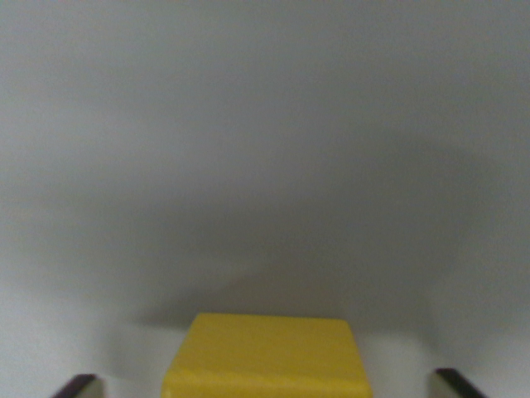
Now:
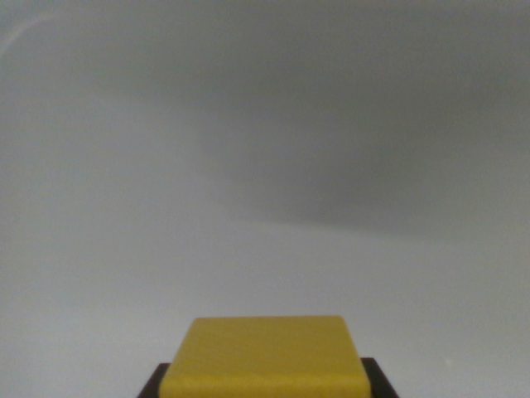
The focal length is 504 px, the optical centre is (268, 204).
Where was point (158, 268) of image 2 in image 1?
[71, 237]
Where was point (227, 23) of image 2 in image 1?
out of view
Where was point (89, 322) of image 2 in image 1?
out of view
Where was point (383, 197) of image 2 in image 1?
[482, 112]
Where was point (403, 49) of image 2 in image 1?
out of view
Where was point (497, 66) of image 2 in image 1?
out of view
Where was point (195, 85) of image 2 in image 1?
out of view
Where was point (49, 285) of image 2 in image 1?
out of view
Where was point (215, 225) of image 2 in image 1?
[174, 162]
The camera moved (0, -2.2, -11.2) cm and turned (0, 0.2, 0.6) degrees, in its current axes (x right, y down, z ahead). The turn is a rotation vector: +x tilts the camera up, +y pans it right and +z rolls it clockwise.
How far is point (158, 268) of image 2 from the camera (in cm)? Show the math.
Match in image 1: (71, 237)
Lens distortion: small
Without the rotation = (71, 237) rotated by (0, -0.2, -0.6) degrees = (69, 239)
Disparity in x = 69 - 158 = -89 px
Pixels from centre = 69 - 268 = -199 px
Depth = (focal length · move right - pixels from centre · move ahead) / disparity = (504 · 0 - (-199) · (-11.2)) / (-89) = (0 - 2228.8) / (-89) = -2228.8 / (-89) = 25.0 cm
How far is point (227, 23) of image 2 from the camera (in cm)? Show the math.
Match in image 1: out of view, so can't triangulate
Estimated depth ≈ 24.1 cm
